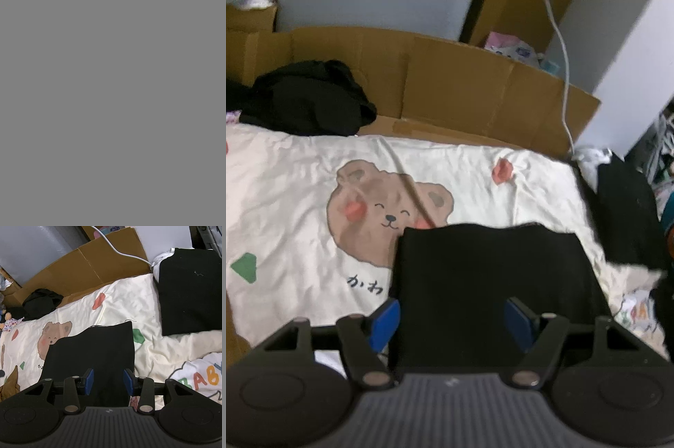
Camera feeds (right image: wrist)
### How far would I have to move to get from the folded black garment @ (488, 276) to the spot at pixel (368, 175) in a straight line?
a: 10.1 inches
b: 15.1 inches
a

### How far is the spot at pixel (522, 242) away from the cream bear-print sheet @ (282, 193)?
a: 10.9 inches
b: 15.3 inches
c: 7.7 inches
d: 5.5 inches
b

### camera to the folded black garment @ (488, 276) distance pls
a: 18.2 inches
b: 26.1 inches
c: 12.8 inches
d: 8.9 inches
c

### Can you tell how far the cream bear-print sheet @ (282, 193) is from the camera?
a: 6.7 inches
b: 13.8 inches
b

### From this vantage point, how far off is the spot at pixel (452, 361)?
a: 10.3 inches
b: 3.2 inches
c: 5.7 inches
a

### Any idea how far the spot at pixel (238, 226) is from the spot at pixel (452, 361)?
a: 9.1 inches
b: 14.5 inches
b

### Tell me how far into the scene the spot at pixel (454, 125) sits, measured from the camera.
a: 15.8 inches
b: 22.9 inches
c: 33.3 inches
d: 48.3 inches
b

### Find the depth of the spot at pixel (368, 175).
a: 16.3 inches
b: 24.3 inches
a

